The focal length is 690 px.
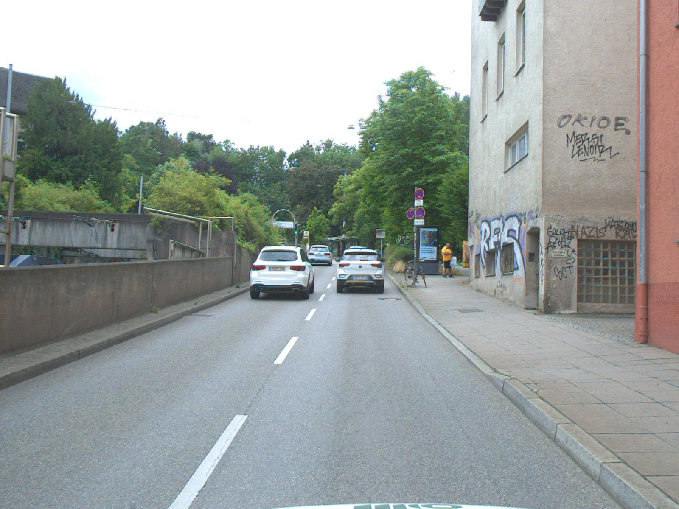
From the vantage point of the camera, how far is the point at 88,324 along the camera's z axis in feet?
37.0

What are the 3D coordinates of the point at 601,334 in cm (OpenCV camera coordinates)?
(446, 129, 1145)

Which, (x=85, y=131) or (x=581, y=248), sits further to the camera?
(x=85, y=131)

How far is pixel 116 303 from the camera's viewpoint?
41.2 feet

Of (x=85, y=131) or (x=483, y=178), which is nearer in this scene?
(x=483, y=178)

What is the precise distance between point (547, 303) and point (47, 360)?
10.7 m

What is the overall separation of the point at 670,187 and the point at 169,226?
19126 mm

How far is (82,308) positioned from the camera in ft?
36.0

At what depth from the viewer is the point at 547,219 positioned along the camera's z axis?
15.6 meters

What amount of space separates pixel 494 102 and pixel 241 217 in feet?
44.3

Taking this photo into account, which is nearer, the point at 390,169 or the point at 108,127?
the point at 390,169

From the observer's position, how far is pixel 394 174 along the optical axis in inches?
1536

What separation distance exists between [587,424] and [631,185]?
439 inches

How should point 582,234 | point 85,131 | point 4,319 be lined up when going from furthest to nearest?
point 85,131
point 582,234
point 4,319

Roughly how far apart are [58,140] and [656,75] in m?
58.7

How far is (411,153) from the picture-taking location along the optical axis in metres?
41.0

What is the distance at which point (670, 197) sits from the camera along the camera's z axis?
9594 mm

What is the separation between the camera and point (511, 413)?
21.6 feet

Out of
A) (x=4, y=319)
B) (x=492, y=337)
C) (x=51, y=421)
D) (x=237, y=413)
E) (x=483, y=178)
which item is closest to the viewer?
(x=51, y=421)

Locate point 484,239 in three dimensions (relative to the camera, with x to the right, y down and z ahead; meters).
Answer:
(4.90, -0.48, 22.98)

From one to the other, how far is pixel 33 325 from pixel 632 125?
42.3 feet

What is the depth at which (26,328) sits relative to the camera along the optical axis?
9.14 m

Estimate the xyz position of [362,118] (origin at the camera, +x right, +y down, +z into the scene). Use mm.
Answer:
(1589, -8991, 47582)
